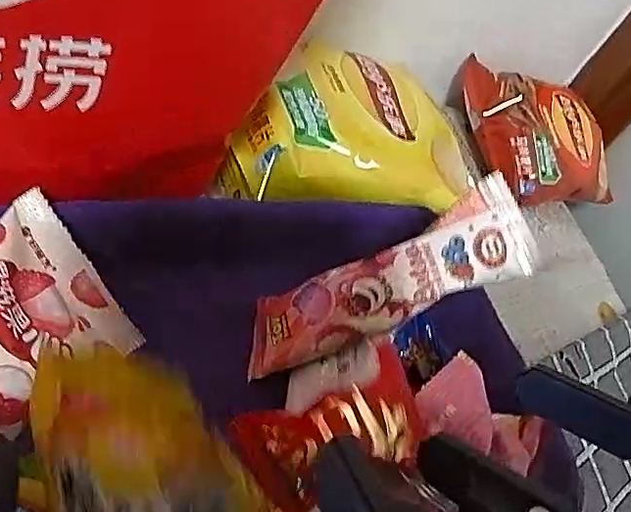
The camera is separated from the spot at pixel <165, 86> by 7.5 inches.
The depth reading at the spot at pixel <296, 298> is 9.3 inches.
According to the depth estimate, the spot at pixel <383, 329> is 8.9 inches from the camera.
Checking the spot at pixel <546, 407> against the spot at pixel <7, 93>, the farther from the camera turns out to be the spot at pixel <546, 407>.
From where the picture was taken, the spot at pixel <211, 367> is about 9.2 inches away.
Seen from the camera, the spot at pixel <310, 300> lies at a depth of 9.1 inches.
